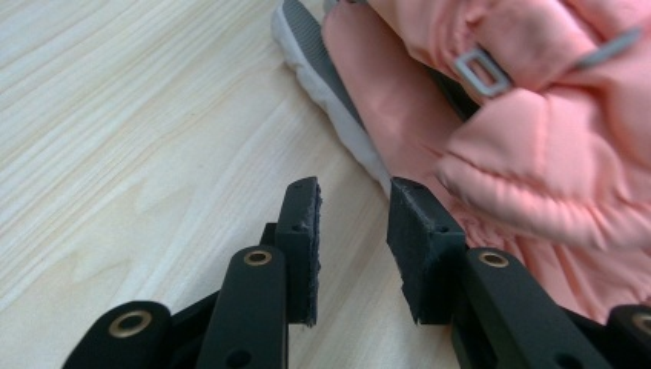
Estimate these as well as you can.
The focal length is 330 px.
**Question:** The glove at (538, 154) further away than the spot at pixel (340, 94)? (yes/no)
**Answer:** no

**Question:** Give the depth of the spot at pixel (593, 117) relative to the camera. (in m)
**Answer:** 0.10 m

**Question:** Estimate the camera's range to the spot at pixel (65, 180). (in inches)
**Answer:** 6 in

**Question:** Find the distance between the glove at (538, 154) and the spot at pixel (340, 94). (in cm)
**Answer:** 10 cm

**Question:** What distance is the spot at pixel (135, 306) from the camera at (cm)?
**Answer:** 6 cm

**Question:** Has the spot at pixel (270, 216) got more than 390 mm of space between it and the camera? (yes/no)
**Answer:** no

